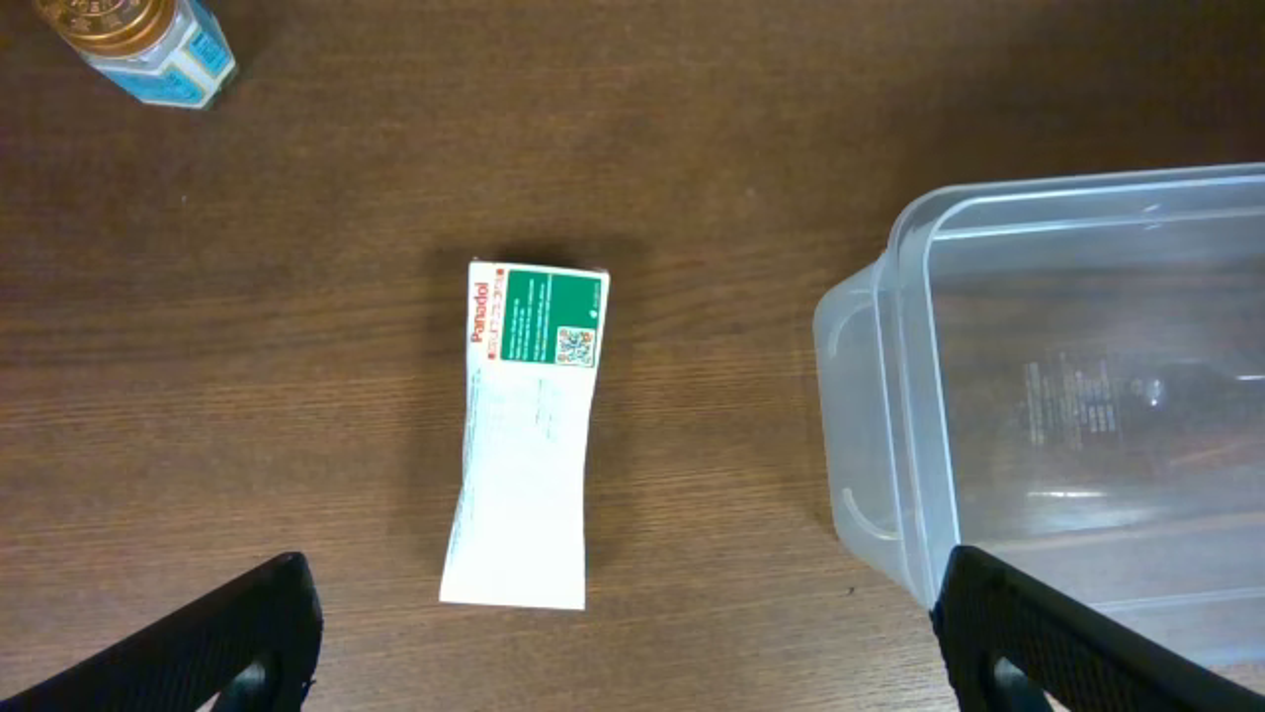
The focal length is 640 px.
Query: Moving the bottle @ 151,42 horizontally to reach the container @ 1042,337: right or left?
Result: right
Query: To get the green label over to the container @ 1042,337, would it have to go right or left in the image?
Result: right
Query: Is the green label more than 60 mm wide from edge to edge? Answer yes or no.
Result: no
